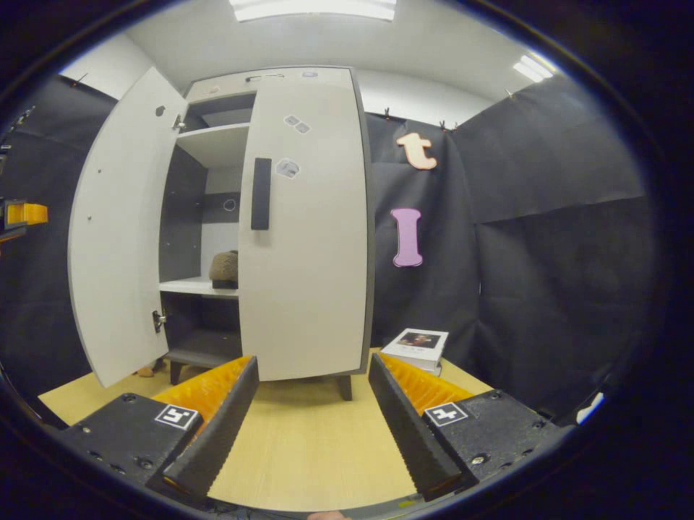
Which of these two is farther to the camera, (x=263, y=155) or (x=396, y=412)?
(x=263, y=155)

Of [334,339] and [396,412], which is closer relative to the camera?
[396,412]

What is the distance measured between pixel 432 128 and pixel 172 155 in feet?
4.490

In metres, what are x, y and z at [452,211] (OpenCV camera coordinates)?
(0.559, -0.286, 1.103)

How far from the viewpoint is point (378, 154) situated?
107.7 centimetres

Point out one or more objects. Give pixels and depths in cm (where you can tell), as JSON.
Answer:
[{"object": "white cabinet", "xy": [220, 148], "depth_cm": 53.1}, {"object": "white ceiling", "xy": [437, 36]}, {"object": "pale wood table", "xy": [306, 440], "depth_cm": 31.1}]

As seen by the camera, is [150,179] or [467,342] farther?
[467,342]

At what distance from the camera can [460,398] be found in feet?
0.274

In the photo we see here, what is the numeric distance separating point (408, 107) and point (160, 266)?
1602 mm

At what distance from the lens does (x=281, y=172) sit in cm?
43.4

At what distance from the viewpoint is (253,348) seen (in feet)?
1.385

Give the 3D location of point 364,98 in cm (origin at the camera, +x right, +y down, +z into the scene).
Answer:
(16.8, -112.7, 109.8)

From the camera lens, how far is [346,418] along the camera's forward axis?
1.314ft

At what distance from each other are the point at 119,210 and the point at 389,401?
50.5 cm

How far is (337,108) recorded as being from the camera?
46.7 cm

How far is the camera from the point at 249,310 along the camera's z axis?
0.423 metres

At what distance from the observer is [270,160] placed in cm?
40.2

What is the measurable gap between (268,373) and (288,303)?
0.623 ft
